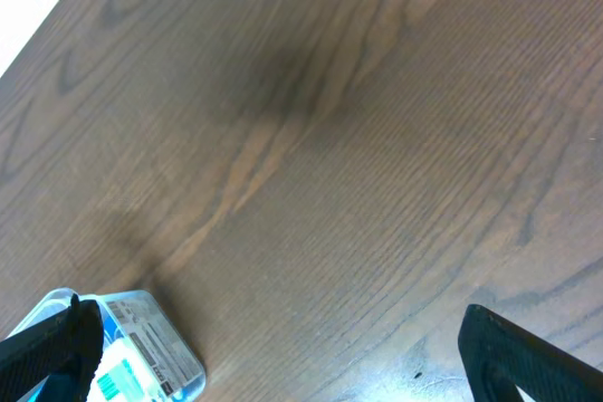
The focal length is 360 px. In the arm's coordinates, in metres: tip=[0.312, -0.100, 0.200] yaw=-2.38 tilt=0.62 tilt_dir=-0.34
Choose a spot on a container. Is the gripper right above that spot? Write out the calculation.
Container: pixel (151, 369)
Where the gripper would land: (361, 272)
Offset right in the picture ≈ -0.154 m
Offset up in the picture ≈ -0.073 m
Picture right, in the arm's axes = (cos(yaw), sin(yaw)) = (cos(-2.38), sin(-2.38)) = (-0.724, -0.690)
Picture up, in the arm's axes = (-sin(yaw), cos(yaw)) = (0.690, -0.724)
Move = offset right × picture right + offset up × picture up = -0.154 × (-0.724, -0.690) + (-0.073) × (0.690, -0.724) = (0.061, 0.159) m
Goal = tip + move = (0.312, -0.100) + (0.061, 0.159) = (0.373, 0.059) m
Distance to move = √(0.061² + 0.159²) = 0.170 m
Lined up (within 0.02 m)? 0.170 ≥ 0.02, so no
